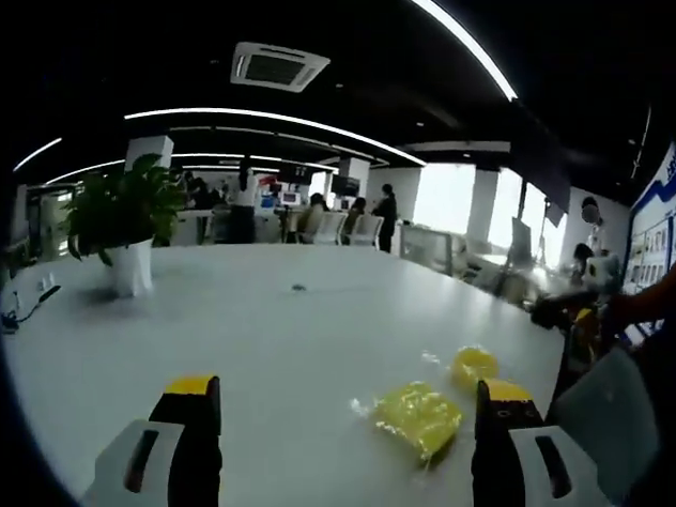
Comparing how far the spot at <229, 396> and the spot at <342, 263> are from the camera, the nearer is the spot at <229, 396>.
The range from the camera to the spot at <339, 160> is 5.58 m.
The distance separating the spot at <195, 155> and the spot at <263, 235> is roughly 3.84 m.
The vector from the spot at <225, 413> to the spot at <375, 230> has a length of 2.77 m.
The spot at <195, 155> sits 4.57 m from the camera.
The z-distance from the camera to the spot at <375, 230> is 2.84 m.
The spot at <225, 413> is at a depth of 0.17 m.
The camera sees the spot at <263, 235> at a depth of 3.02 m.
